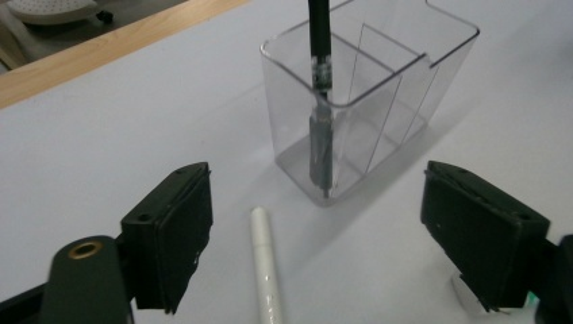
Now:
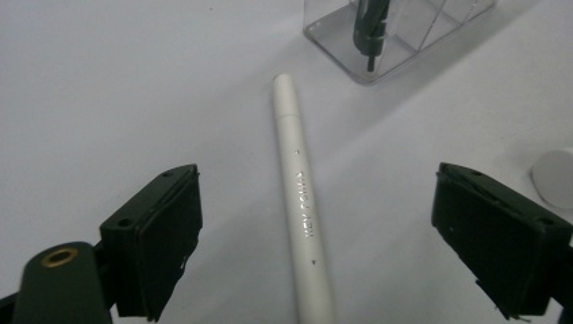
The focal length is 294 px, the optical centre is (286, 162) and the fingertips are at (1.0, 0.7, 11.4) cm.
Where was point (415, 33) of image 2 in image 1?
[362, 157]
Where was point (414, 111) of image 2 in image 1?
[361, 228]
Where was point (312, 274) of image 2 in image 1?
out of view
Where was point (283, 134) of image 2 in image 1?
[257, 262]
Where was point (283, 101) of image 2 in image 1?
[257, 232]
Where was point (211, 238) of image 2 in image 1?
out of view
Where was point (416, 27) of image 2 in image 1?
[363, 151]
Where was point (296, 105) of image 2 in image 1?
[268, 234]
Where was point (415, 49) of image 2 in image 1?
[362, 172]
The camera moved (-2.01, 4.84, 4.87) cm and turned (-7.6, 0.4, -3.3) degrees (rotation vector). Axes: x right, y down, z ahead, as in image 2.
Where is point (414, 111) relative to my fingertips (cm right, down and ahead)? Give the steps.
Match in image 1: (361, 228)
Lens distortion: small
Without the rotation = (361, 228) rotated by (7.6, -0.4, 3.3) degrees = (355, 192)
Shift in y = 192 − 111 = 81 px
Pixels from centre = 192 − 162 = 30 px
Depth = (focal length × move down − pixels from centre × move ahead) / shift = (294 × 4.84 − 30 × 4.87) / 81 = (1422.96 − 146.1) / 81 = 1276.86 / 81 = 15.8 cm
Right of the camera = (x − centre x) × depth / focal length = (414 − 286) × 15.8 / 294 = 6.9 cm
Down from the camera = (y − centre y) × depth / focal length = (111 − 162) × 15.8 / 294 = -2.7 cm
Offset = (right, down, depth) − fingertips = (6.9, -2.7, 15.8) − (1.0, 0.7, 11.4) = (5.9, -3.4, 4.4) cm
Between the fingers? no
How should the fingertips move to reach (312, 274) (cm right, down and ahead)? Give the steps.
Match in image 1: out of view, so can't triangulate
Depth ≈ 10.8 cm
Right of the camera = (x − centre x) × depth / focal length = (312 − 286) × 10.8 / 294 = 1.0 cm
Down from the camera = (y − centre y) × depth / focal length = (274 − 162) × 10.8 / 294 = 4.1 cm
Offset = (right, down, depth) − fingertips = (1.0, 4.1, 10.8) − (1.0, 0.7, 11.4) = (0.0, 3.4, -0.6) cm
Between the fingers? no
